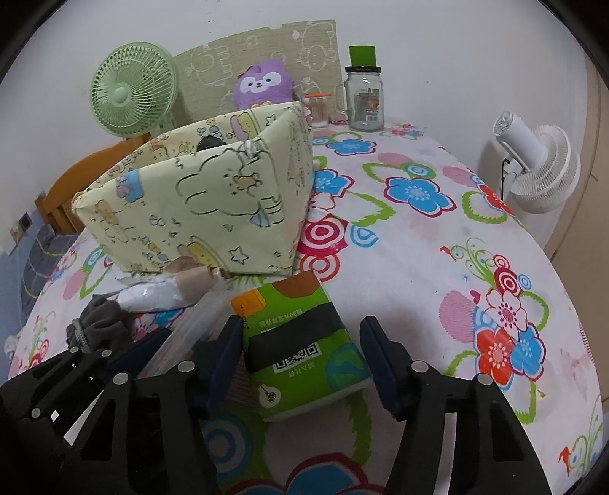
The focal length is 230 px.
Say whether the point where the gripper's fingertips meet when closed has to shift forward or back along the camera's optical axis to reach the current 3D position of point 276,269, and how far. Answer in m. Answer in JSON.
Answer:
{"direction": "forward", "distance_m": 0.028}

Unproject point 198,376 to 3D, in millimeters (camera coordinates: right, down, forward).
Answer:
(-37, 41, 69)

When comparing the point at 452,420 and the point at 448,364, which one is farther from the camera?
the point at 448,364

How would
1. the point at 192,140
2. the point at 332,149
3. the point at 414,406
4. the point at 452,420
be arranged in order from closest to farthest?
the point at 414,406 → the point at 452,420 → the point at 192,140 → the point at 332,149

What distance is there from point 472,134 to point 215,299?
0.76 m

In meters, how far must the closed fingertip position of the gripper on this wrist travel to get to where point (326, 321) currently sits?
0.03

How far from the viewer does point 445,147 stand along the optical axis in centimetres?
52.8

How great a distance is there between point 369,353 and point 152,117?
1.682 ft

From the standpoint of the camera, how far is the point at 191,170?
0.11m

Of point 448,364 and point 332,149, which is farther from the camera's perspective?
point 332,149

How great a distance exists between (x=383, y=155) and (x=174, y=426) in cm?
36.4

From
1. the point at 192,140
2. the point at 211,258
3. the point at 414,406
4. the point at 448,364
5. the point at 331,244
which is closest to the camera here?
the point at 414,406

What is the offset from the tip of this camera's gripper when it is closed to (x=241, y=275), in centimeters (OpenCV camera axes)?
(-4.7, -2.6, 4.3)

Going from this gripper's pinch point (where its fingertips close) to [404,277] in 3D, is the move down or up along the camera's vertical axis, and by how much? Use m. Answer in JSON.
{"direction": "up", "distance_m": 0.025}

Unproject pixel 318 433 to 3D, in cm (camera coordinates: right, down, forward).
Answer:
(0.7, 8.4, 9.1)

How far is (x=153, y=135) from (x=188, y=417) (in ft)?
2.47

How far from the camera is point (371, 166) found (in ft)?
0.91

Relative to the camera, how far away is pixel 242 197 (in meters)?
0.12

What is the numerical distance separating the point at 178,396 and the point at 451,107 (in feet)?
2.44

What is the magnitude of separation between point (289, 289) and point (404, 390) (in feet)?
0.25

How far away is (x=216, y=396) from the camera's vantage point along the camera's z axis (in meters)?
0.07

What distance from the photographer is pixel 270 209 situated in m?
0.12

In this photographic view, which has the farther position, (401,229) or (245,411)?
(401,229)

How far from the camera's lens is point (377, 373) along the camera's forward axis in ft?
0.28

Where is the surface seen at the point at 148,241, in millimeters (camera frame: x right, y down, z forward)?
(-117, -15, 149)

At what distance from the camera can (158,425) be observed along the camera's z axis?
64 millimetres

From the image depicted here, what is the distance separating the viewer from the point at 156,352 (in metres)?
0.11
